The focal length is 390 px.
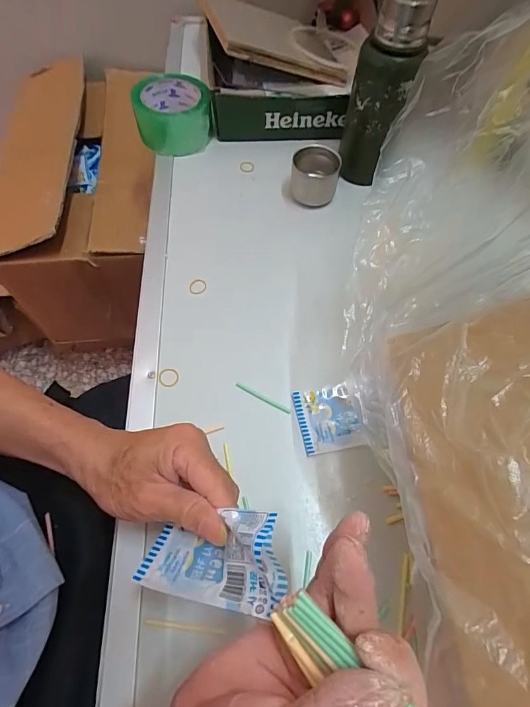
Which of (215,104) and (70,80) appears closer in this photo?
(215,104)

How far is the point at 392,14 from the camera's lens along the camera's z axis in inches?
15.31

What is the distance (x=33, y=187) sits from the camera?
105.3 cm

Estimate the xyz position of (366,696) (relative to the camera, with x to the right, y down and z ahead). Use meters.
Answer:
(0.039, 0.133, 0.150)

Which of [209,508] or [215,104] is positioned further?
[215,104]

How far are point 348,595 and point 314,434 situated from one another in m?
0.20

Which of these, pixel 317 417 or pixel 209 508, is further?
pixel 317 417

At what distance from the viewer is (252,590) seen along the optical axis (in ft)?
0.73

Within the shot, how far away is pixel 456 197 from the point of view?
26.5 centimetres

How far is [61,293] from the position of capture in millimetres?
757

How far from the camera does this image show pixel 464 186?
0.26m

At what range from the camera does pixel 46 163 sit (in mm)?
984

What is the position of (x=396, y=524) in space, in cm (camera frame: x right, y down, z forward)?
(11.4, 14.9, 33.7)

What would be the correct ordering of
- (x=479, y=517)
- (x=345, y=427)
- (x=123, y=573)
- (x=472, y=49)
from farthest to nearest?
(x=345, y=427), (x=123, y=573), (x=472, y=49), (x=479, y=517)

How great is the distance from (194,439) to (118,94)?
820mm

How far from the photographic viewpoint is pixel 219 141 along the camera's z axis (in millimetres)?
555

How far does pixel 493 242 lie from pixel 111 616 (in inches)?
15.41

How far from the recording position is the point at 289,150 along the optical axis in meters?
0.55

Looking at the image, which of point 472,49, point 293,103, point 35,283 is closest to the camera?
point 472,49

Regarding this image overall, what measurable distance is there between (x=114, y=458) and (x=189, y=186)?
17.48 inches

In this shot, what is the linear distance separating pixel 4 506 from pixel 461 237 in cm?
39.5

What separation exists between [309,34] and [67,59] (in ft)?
1.55

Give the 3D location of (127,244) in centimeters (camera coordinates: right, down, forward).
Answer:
(-21.8, -17.3, 61.4)
